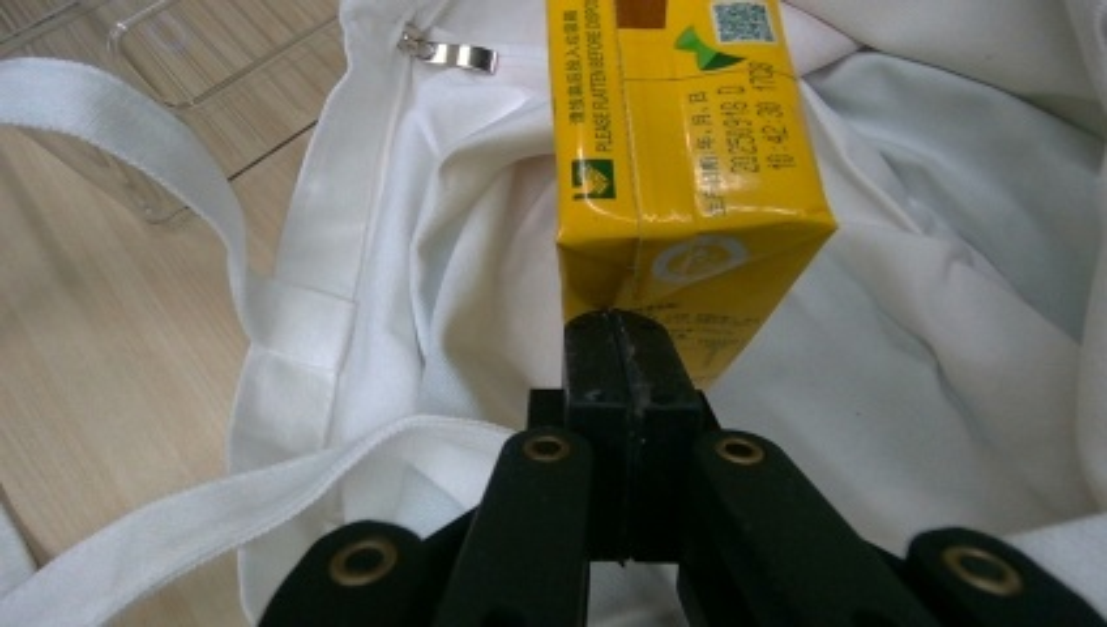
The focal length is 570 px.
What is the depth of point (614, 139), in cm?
9.4
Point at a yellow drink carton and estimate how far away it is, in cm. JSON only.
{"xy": [685, 144], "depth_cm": 9.3}
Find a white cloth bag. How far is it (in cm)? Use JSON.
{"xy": [917, 353], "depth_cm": 17.1}
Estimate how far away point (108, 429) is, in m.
0.18
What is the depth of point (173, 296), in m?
0.20
